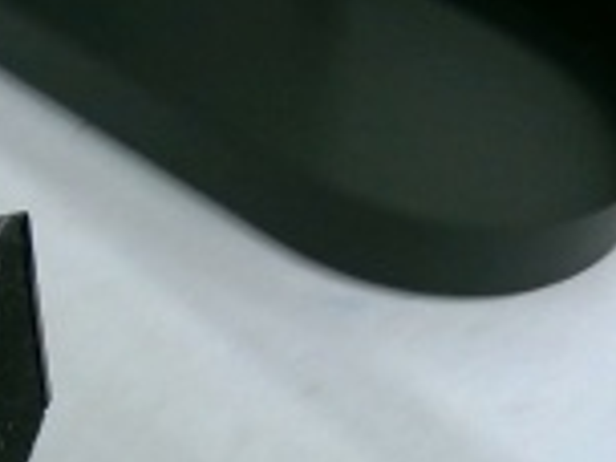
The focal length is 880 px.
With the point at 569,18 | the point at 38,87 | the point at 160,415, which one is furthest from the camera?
the point at 569,18

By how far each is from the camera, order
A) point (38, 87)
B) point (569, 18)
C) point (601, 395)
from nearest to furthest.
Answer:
point (601, 395), point (38, 87), point (569, 18)

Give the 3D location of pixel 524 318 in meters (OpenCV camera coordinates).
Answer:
(0.057, 0.023, 0.234)

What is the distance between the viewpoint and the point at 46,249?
8.99 inches

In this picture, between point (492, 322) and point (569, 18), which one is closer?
point (492, 322)

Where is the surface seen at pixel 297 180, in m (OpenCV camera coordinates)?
(-0.003, -0.012, 0.220)

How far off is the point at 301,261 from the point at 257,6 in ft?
0.376

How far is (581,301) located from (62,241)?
140mm

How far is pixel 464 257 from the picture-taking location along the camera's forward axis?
22.2 cm

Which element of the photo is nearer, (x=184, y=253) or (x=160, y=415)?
(x=160, y=415)

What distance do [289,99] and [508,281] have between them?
0.093 meters

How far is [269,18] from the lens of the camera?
0.308 meters

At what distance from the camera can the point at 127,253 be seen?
0.757 ft

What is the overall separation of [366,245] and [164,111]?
63 mm

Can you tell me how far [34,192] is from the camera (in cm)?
24.1

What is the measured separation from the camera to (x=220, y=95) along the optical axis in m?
0.278

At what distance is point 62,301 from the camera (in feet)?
0.715

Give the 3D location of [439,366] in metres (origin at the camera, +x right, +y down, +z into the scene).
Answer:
(0.033, 0.034, 0.220)

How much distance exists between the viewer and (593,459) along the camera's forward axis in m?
0.207

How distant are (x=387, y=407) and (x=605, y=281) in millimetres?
78

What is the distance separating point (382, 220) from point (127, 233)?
0.226 ft

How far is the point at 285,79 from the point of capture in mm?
287

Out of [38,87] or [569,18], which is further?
[569,18]
